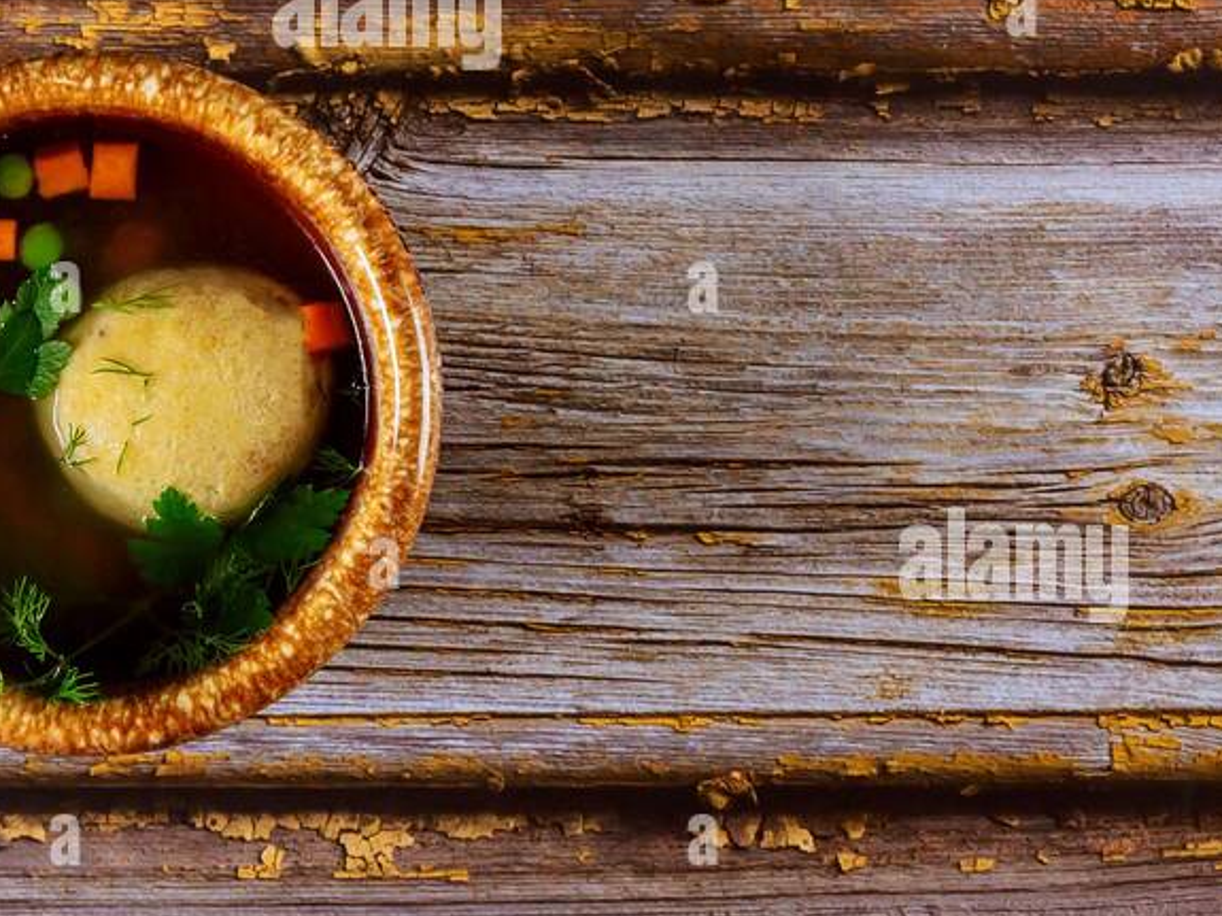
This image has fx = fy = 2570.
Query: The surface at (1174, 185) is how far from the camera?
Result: 57 centimetres.
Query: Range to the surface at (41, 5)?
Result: 56 centimetres.
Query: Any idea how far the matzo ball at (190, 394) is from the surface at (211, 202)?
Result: 4 centimetres.
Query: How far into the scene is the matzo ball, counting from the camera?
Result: 50 centimetres.
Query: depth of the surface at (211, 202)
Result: 51 centimetres.
